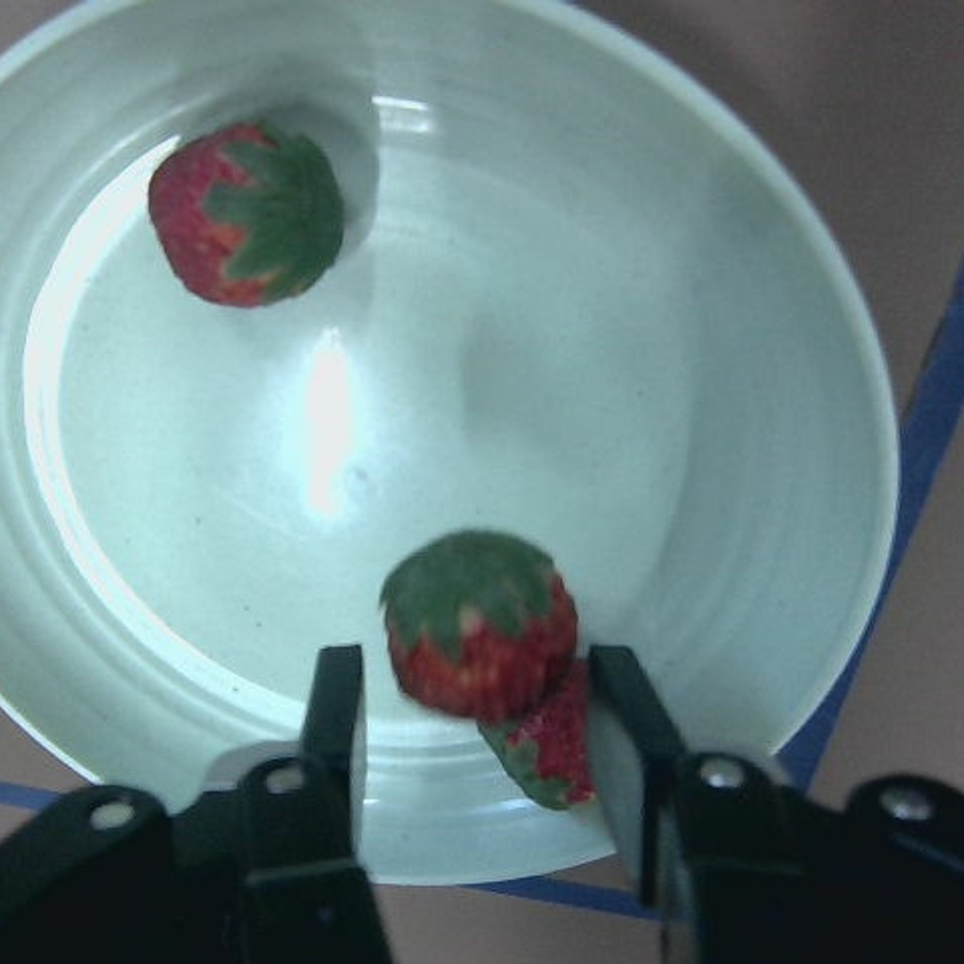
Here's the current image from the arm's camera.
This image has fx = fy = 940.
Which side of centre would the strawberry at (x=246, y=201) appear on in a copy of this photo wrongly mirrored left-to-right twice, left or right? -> left
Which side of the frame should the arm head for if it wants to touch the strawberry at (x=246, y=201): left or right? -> left
